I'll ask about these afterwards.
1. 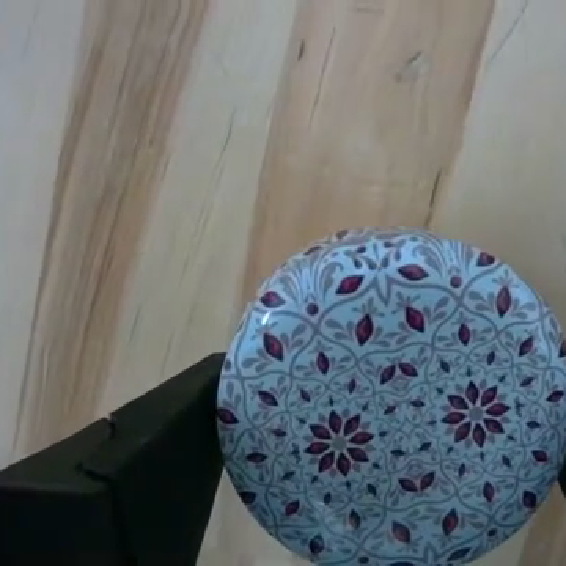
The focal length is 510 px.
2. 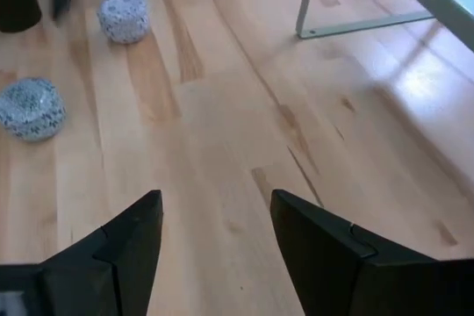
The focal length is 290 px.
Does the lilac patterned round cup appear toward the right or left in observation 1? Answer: right
